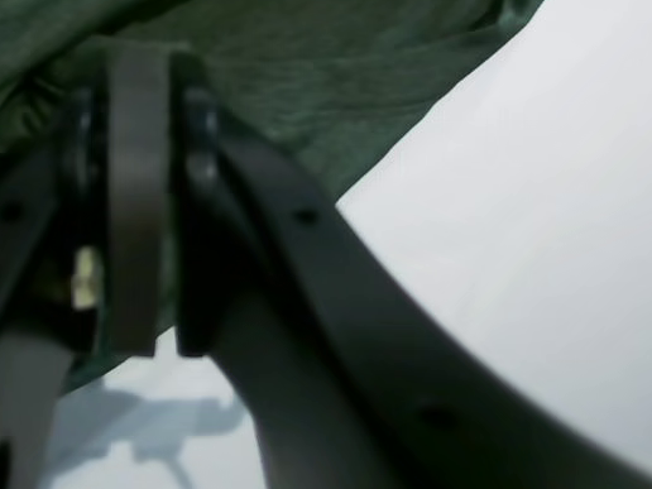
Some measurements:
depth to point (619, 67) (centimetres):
30.6
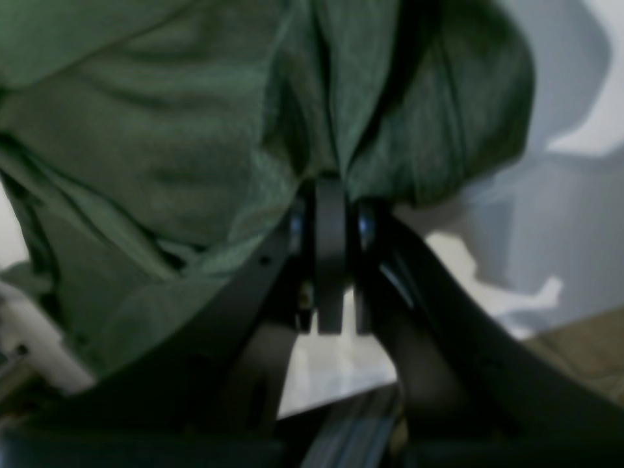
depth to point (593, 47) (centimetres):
9.9
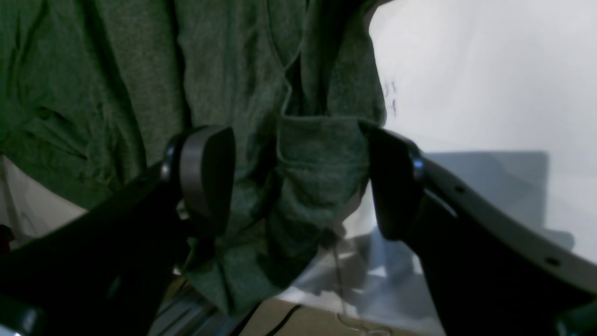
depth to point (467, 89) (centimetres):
9.6
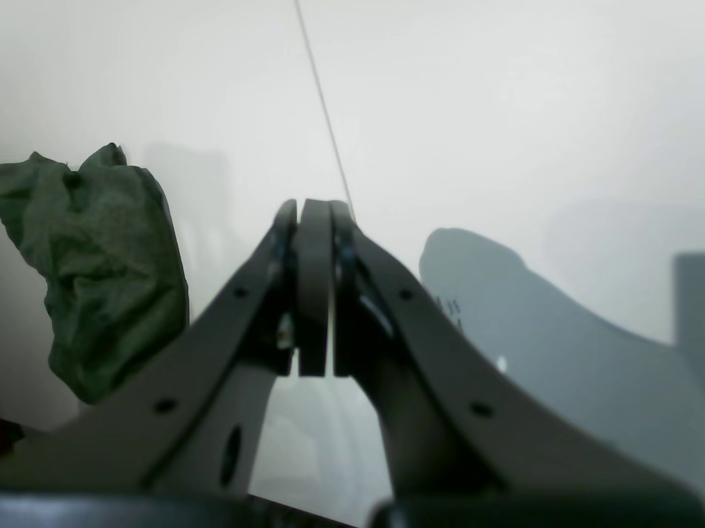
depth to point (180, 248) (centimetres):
29.7
